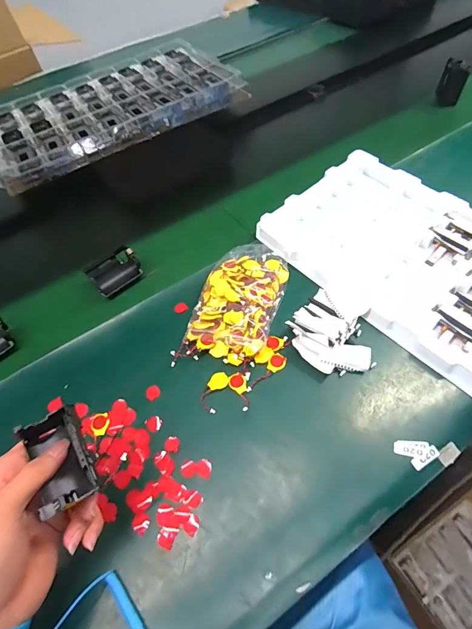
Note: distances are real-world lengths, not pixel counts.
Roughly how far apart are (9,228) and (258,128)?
50.9 cm

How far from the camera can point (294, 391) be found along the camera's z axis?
41.1cm

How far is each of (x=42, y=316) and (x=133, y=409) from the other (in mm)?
216

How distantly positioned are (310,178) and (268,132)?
0.199 m

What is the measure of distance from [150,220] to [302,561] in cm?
53.8

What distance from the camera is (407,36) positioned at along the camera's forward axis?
1.057 m

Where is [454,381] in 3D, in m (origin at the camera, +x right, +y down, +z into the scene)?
(0.240, 0.073, 0.397)

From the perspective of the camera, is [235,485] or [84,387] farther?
[84,387]

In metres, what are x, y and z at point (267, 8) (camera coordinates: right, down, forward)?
(0.103, -0.989, 1.135)

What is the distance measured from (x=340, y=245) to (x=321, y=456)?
287mm

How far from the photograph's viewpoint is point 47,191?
0.653 metres

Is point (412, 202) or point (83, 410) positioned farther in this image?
point (412, 202)

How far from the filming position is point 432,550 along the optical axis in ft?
2.564

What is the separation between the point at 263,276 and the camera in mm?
474

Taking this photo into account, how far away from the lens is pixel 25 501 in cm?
27.1

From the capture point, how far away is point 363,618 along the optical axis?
16.86 inches

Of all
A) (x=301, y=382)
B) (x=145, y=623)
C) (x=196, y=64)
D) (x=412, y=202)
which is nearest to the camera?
(x=145, y=623)

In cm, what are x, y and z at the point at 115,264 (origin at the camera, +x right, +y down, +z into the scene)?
(-17.8, -7.4, 53.3)

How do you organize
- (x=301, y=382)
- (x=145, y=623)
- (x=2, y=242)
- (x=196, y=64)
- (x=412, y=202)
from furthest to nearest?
(x=196, y=64)
(x=2, y=242)
(x=412, y=202)
(x=301, y=382)
(x=145, y=623)

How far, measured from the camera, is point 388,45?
3.458ft

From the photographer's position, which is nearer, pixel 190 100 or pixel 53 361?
pixel 53 361

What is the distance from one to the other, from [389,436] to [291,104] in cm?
68.8

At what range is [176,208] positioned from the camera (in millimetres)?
667
